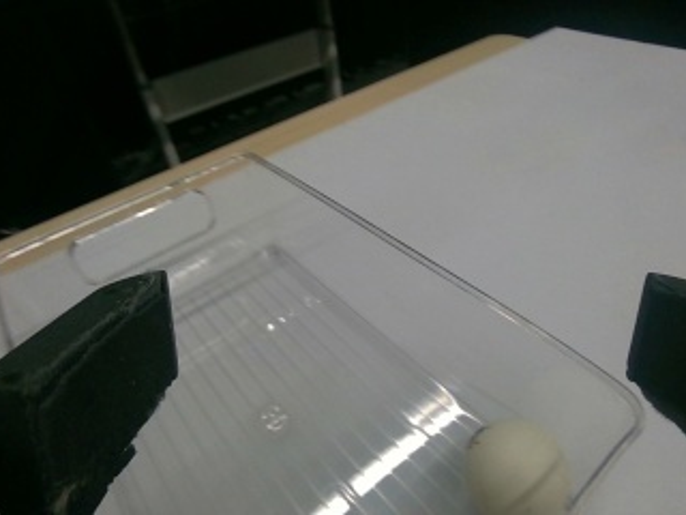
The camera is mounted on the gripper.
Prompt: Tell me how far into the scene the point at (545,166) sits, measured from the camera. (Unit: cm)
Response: Around 40.4 cm.

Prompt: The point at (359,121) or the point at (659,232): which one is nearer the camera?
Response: The point at (659,232).

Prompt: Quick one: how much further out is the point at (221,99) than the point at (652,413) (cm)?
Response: Around 171.2 cm.

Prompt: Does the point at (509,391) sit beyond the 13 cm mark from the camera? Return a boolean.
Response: True

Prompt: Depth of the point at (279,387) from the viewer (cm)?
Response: Around 26.2 cm.

